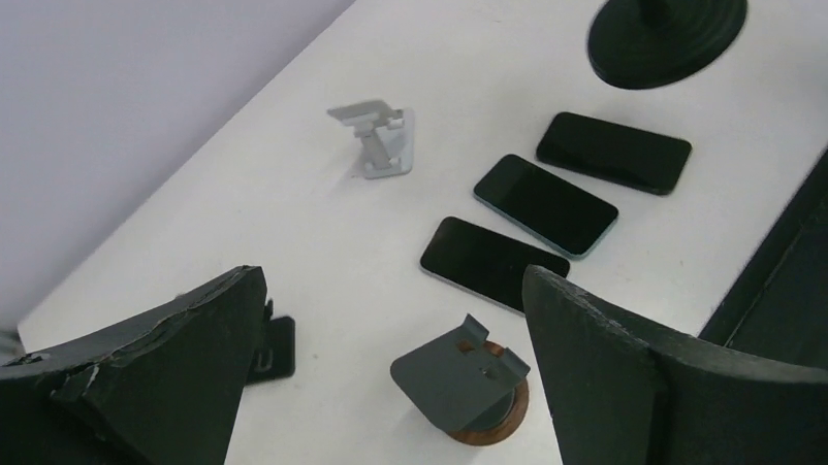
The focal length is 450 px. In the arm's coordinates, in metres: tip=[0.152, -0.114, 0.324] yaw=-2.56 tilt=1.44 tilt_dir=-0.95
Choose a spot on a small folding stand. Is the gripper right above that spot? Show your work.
Small folding stand: pixel (458, 376)
Going straight down, the gripper lands at: (489, 402)
Offset right in the picture ≈ -0.021 m
Offset up in the picture ≈ 0.020 m
Picture right, in the arm's axes = (cos(yaw), sin(yaw)) = (cos(-2.56), sin(-2.56)) = (-0.836, -0.549)
Picture up, in the arm's axes = (-sin(yaw), cos(yaw)) = (0.549, -0.836)
Move = offset right × picture right + offset up × picture up = -0.021 × (-0.836, -0.549) + 0.020 × (0.549, -0.836) = (0.029, -0.005) m
Goal = tip + move = (0.152, -0.114) + (0.029, -0.005) = (0.181, -0.119) m
Length of the move = √(0.029² + (-0.005)²) = 0.029 m
Lined up (within 0.02 m)? 0.029 ≥ 0.02, so no
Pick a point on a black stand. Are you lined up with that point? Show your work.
Black stand: pixel (668, 24)
Going straight down, the gripper lands at: (489, 402)
Offset right in the picture ≈ 0.179 m
Offset up in the picture ≈ 0.250 m
Picture right, in the arm's axes = (cos(yaw), sin(yaw)) = (cos(-2.56), sin(-2.56)) = (-0.836, -0.549)
Picture up, in the arm's axes = (-sin(yaw), cos(yaw)) = (0.549, -0.836)
Move = offset right × picture right + offset up × picture up = 0.179 × (-0.836, -0.549) + 0.250 × (0.549, -0.836) = (-0.012, -0.307) m
Goal = tip + move = (0.152, -0.114) + (-0.012, -0.307) = (0.140, -0.421) m
Length of the move = √((-0.012)² + (-0.307)²) = 0.307 m
Lined up (within 0.02 m)? 0.307 ≥ 0.02, so no
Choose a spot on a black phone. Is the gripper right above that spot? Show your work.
Black phone: pixel (531, 196)
Going straight down, the gripper lands at: (489, 402)
Offset right in the picture ≈ 0.058 m
Offset up in the picture ≈ 0.224 m
Picture right, in the arm's axes = (cos(yaw), sin(yaw)) = (cos(-2.56), sin(-2.56)) = (-0.836, -0.549)
Picture up, in the arm's axes = (-sin(yaw), cos(yaw)) = (0.549, -0.836)
Move = offset right × picture right + offset up × picture up = 0.058 × (-0.836, -0.549) + 0.224 × (0.549, -0.836) = (0.074, -0.219) m
Goal = tip + move = (0.152, -0.114) + (0.074, -0.219) = (0.226, -0.333) m
Length of the move = √(0.074² + (-0.219)²) = 0.231 m
Lined up (within 0.02 m)? 0.231 ≥ 0.02, so no
